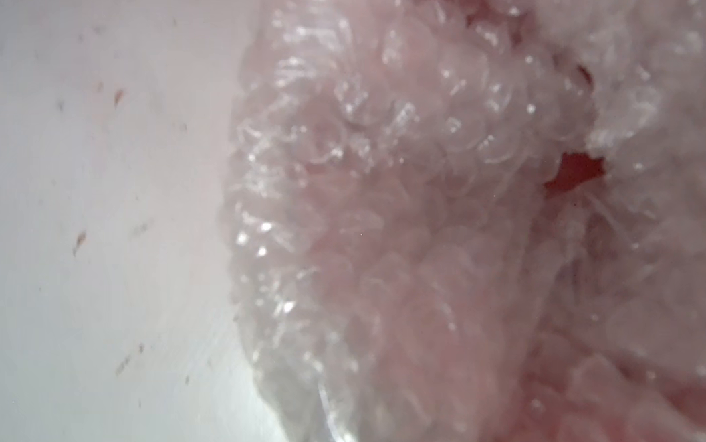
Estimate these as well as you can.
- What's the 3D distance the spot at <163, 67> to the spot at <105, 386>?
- about 12.8cm
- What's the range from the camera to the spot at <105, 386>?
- about 20.6cm
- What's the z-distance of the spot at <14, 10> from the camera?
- about 24.0cm
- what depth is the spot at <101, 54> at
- about 21.7cm
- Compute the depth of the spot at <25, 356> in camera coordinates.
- about 22.3cm
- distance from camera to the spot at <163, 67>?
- about 20.4cm
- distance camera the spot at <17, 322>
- about 22.6cm
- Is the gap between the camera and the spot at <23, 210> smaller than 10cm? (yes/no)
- no
